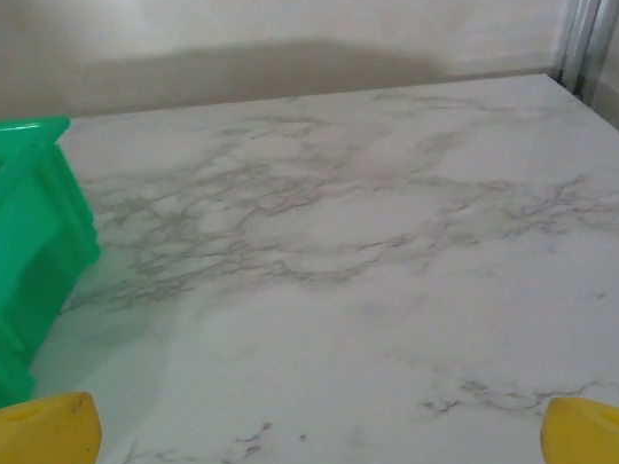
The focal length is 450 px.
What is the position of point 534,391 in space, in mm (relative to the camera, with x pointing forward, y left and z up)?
(183, -94, -66)

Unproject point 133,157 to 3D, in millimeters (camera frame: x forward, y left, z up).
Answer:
(377, 145, 62)

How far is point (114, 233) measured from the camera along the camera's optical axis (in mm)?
296

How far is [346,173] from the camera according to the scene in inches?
13.01

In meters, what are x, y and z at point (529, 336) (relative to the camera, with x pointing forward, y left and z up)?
(0.205, -0.102, -0.048)

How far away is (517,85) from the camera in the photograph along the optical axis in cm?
43.6

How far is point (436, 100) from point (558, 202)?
17.8 centimetres

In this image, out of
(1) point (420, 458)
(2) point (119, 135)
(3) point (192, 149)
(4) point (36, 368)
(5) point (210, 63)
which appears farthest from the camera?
(5) point (210, 63)

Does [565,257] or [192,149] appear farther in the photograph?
[192,149]

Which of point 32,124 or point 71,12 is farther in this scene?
point 71,12

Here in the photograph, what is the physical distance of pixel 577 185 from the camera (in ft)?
0.974

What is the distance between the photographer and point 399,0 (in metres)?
0.428

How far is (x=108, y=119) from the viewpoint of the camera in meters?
0.445

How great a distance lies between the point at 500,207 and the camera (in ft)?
0.930

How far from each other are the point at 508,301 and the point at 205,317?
0.153 metres

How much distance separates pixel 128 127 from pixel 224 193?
16.5cm

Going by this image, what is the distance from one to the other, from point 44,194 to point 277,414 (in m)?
0.158

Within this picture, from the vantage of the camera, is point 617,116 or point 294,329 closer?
point 294,329

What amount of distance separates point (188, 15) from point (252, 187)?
211mm

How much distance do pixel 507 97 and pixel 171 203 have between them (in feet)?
1.025

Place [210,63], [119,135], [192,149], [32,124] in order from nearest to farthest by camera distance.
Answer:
[32,124] → [192,149] → [119,135] → [210,63]

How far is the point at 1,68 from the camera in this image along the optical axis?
1.467 feet

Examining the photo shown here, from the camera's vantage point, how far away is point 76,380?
20.7 centimetres
